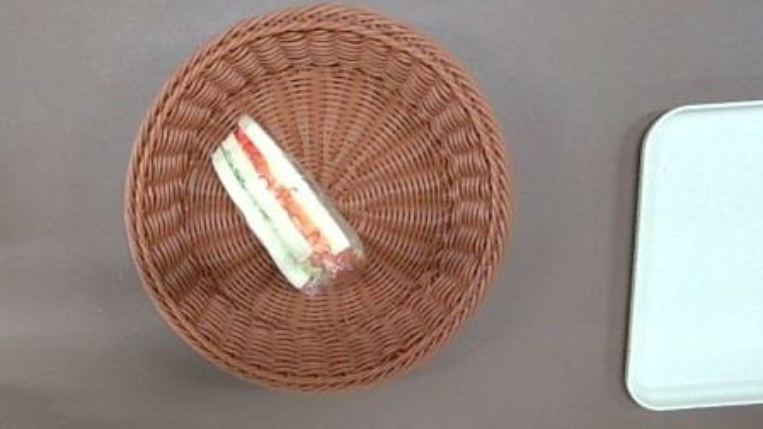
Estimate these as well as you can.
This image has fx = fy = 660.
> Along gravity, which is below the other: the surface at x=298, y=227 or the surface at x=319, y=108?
The surface at x=319, y=108
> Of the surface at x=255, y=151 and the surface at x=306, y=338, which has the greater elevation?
The surface at x=255, y=151
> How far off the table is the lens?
55.9 centimetres
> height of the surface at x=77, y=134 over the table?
0.0 centimetres
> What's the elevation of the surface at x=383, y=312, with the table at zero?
2.0 centimetres
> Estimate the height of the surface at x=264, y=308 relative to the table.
1.5 centimetres
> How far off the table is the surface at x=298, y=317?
1.6 centimetres
